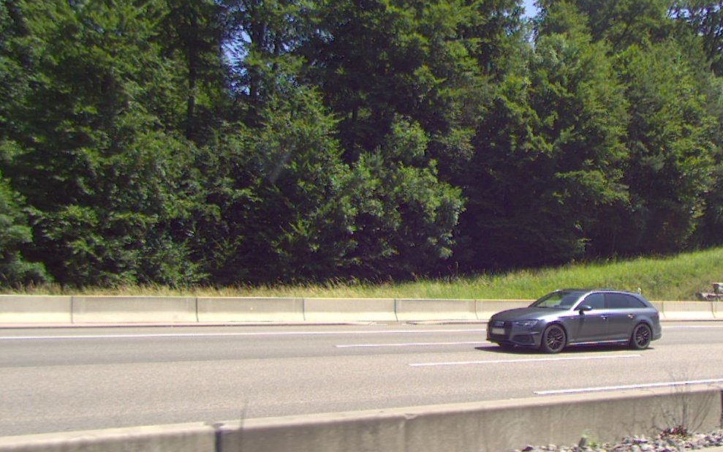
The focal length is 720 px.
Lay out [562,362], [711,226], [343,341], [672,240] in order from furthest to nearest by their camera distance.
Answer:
[711,226]
[672,240]
[343,341]
[562,362]

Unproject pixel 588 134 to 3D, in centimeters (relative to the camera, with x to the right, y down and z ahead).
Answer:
(1417, -543, 4429)

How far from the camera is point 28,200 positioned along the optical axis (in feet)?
112

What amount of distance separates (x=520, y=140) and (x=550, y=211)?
415 inches

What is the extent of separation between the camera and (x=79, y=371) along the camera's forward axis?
35.8 ft

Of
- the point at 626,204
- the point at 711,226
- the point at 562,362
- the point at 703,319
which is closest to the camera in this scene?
the point at 562,362

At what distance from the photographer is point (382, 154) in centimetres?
4049

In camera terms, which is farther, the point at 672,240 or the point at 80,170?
the point at 672,240

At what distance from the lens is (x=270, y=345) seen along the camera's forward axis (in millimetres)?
15181

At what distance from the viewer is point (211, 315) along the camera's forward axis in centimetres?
2266

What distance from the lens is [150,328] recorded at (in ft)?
62.6

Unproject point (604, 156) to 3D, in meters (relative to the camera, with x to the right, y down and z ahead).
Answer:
(15.45, -4.27, 45.22)

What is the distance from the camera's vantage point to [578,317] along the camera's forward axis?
16.2 metres

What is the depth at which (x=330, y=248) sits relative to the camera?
37331 millimetres

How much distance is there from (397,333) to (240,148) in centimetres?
2188

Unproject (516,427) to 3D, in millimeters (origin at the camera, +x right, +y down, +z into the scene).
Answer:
(877, 1091, 3938)

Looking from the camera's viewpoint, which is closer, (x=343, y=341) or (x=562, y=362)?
(x=562, y=362)

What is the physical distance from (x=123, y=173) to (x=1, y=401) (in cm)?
2887

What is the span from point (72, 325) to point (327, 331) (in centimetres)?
686

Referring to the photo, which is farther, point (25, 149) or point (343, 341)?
point (25, 149)

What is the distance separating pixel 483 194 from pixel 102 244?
21.2 meters

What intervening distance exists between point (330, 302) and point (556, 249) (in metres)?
22.5

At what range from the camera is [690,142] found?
4659cm
